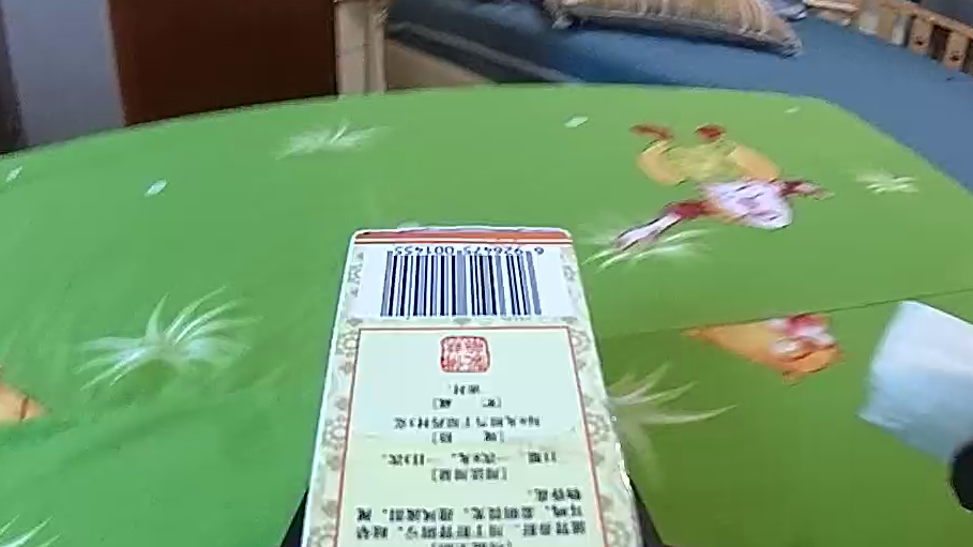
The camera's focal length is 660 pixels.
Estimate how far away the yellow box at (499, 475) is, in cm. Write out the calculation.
True size ≈ 5.1 cm
Endpoints: (309, 478), (627, 474)
Size in the image = √((627 − 309)² + (478 − 474)²) = 318 px
Depth = focal length × true size / size in the image = 660 × 5.1 / 318 = 10.6 cm
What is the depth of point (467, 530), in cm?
9.5
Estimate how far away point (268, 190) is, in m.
0.335
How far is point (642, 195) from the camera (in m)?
0.340
